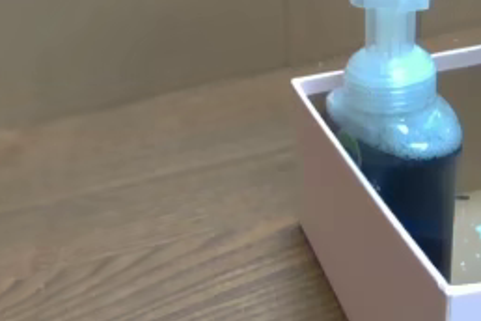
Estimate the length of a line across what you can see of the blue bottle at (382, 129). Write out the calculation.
True span ≈ 5.3 cm
Opposite edges: (340, 138), (453, 115)
Span in the image = √((453 - 340)² + (138 - 115)²) = 115 px
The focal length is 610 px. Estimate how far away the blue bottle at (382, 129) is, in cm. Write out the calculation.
Distance from the camera = focal length × true span / span in the image = 610 × 5.3 / 115 = 28.1 cm
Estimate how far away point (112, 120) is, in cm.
58.8
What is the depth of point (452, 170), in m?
0.27
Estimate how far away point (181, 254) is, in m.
0.39
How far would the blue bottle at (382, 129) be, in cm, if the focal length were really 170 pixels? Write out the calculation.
Distance from the camera = focal length × true span / span in the image = 170 × 5.3 / 115 = 7.8 cm
